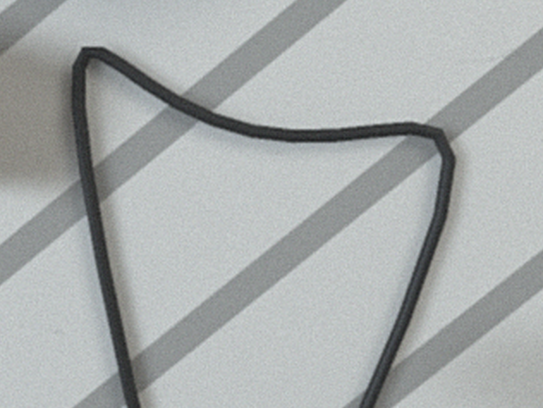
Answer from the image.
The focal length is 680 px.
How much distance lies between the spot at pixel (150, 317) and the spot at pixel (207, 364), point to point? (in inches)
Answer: Close to 0.7 in.
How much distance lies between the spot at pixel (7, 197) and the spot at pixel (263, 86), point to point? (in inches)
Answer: Close to 2.6 in.
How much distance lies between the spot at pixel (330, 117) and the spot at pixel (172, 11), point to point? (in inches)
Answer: Close to 1.8 in.
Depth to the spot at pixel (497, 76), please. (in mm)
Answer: 161 mm, roughly.
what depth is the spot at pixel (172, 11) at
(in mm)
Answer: About 155 mm.
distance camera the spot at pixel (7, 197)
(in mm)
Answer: 159 mm from the camera.
